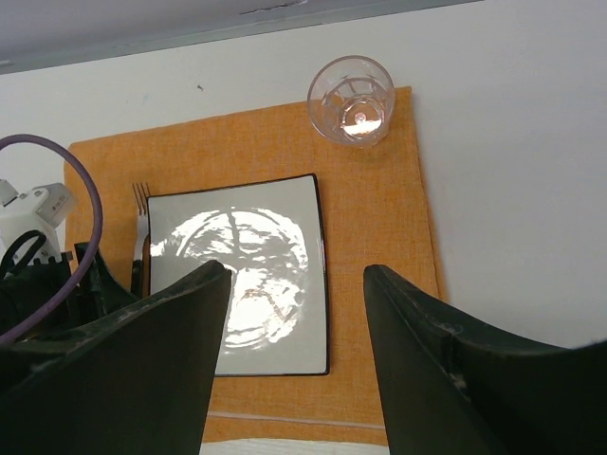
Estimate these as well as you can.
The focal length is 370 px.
[request] What's the distance to point x=310, y=107 from the camera position?
[reply] 37.9 centimeters
[request] Find the distance between point x=184, y=248 and the camera.
[reply] 44.5 centimeters
[request] Checking: how far is point x=434, y=186 from my camera right now?
[reply] 40.3 centimeters
[request] Can you tell how far point x=108, y=209 is from the camera?
[reply] 48.7 centimeters
